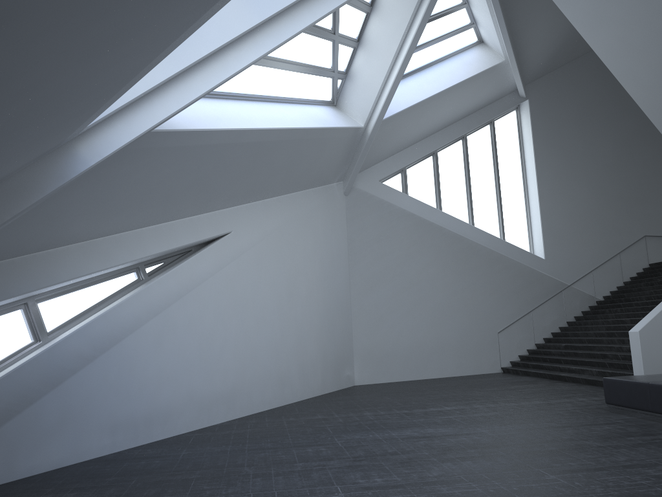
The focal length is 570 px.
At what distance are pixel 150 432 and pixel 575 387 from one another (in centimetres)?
966

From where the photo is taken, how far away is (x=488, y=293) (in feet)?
61.7

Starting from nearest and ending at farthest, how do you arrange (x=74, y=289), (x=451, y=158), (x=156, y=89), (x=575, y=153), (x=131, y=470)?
(x=131, y=470) → (x=156, y=89) → (x=74, y=289) → (x=451, y=158) → (x=575, y=153)

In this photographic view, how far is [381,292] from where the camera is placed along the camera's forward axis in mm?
17227

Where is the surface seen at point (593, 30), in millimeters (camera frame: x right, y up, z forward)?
(5696, 4715, 12427)

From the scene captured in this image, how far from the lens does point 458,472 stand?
20.0 feet

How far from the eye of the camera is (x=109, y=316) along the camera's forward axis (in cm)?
841

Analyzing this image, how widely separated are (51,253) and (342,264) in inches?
375

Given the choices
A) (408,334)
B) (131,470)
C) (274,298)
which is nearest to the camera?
(131,470)

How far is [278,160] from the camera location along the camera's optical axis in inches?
484

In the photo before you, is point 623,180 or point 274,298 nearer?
point 274,298

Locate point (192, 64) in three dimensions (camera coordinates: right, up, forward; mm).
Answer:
(-1821, 2426, 7562)

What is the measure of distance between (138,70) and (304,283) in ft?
32.2

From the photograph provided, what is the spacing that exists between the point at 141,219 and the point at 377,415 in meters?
5.40

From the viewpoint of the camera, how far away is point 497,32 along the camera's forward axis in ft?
54.0

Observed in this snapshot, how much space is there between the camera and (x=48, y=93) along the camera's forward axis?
10.4ft

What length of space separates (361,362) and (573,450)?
9.99m

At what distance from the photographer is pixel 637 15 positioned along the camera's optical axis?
11140 millimetres

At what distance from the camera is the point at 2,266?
728cm

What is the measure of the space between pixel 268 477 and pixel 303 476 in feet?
1.26

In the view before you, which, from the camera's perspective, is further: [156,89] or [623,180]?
[623,180]

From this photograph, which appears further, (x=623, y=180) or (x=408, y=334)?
(x=623, y=180)

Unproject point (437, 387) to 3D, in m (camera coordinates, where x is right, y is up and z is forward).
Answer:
(2.77, -3.59, 14.86)
